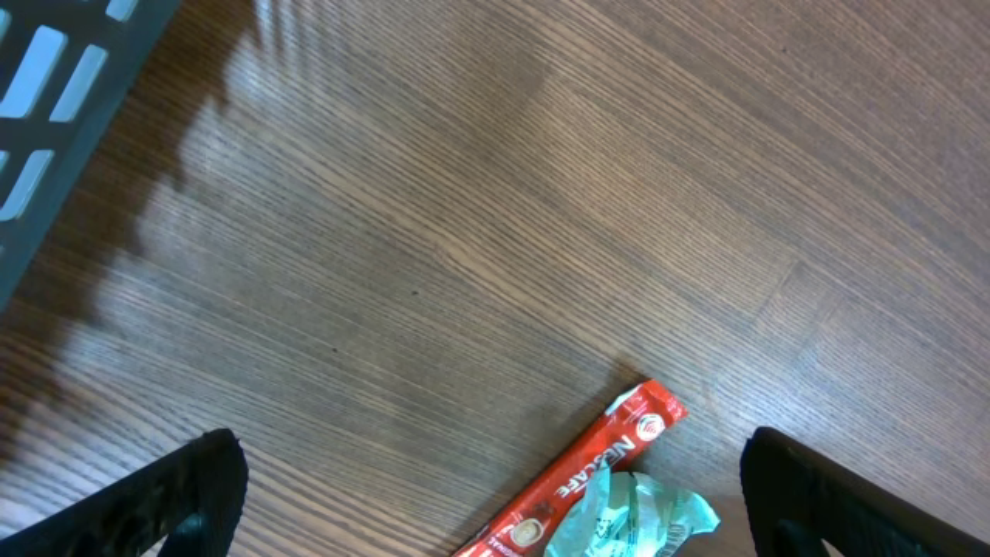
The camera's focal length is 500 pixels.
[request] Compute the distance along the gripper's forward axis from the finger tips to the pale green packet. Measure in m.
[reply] 0.084 metres
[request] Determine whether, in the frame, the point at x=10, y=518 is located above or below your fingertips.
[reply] Below
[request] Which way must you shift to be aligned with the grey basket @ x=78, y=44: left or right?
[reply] Left
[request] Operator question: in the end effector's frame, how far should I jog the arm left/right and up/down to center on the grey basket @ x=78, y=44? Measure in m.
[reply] 0.119 metres to the left and 0.070 metres up
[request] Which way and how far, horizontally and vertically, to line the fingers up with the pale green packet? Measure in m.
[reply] 0.063 metres to the right and 0.122 metres down
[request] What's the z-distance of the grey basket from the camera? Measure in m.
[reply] 0.142 metres
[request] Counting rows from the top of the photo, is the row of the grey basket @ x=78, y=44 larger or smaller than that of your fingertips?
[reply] Smaller
